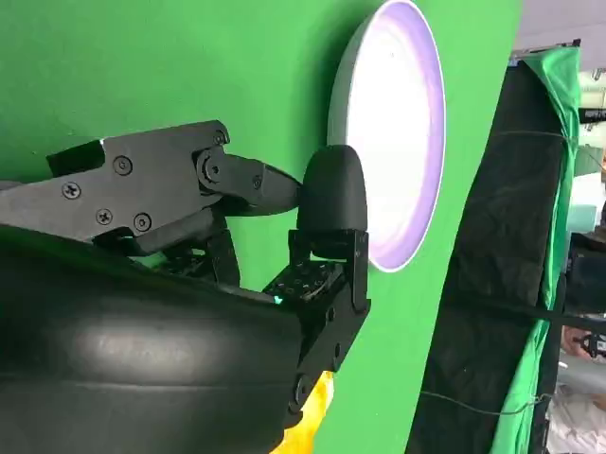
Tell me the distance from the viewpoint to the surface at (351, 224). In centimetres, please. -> I'd say 13.0 cm.
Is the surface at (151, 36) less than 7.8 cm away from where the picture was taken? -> no
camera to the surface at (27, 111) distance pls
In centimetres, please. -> 11.6 cm, roughly.
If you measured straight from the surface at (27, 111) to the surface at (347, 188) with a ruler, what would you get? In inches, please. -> I get 4.2 in.
